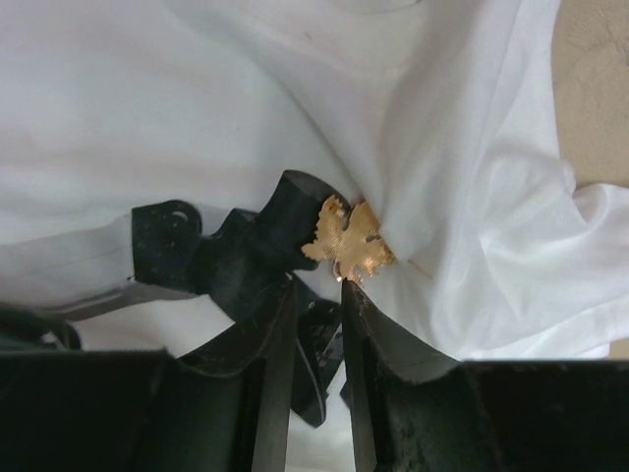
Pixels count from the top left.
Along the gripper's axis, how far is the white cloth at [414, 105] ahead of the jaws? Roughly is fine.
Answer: ~61 millimeters.
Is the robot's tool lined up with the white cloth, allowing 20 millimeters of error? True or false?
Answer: False.
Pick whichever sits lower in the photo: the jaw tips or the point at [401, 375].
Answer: The point at [401, 375].
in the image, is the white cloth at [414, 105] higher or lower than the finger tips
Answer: Higher.
